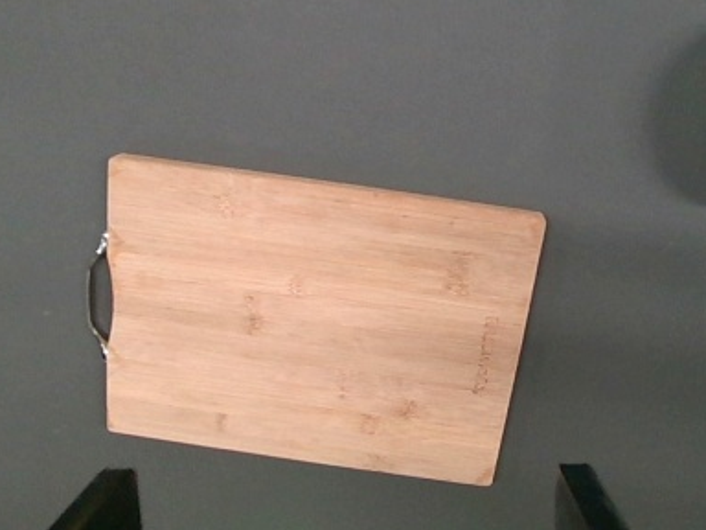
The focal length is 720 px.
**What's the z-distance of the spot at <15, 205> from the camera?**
Roughly 57.6 cm.

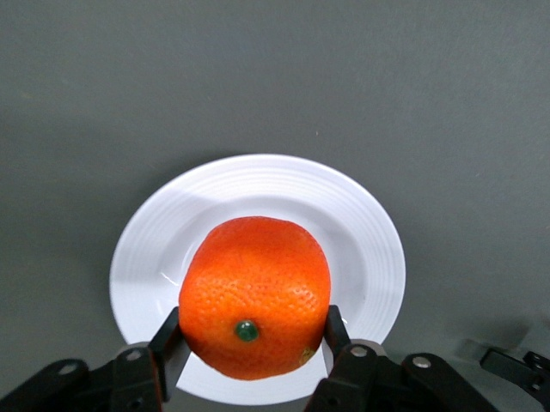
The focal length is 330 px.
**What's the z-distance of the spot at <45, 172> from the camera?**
Roughly 23.9 cm.

